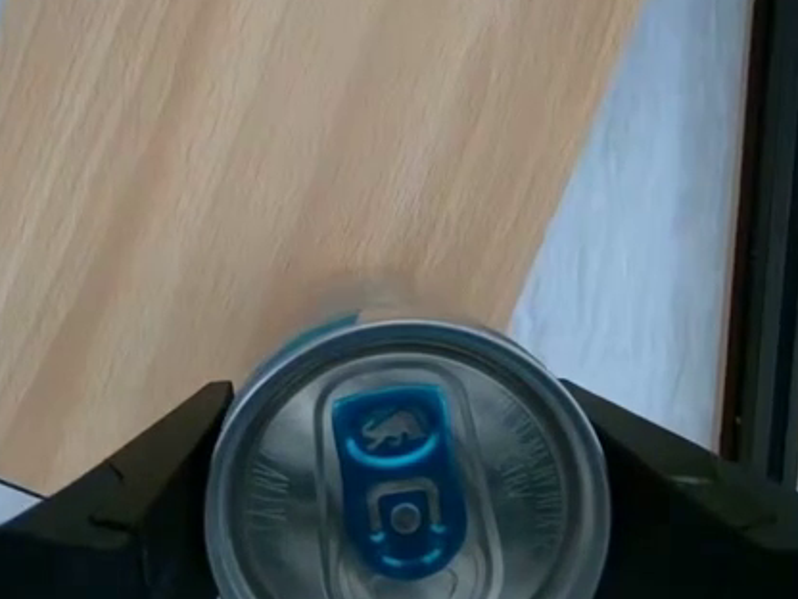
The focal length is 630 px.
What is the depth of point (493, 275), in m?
0.211
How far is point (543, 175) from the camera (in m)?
0.208
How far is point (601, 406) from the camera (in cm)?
9.3
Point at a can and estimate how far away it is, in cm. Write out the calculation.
Pixel: (405, 509)
Edge pixels: (210, 481), (605, 481)
Apparent span = 605 - 210 = 395 px
Actual span ~ 5.0 cm
Depth = focal length * actual span / apparent span = 630 * 5.0 / 395 = 8.0 cm
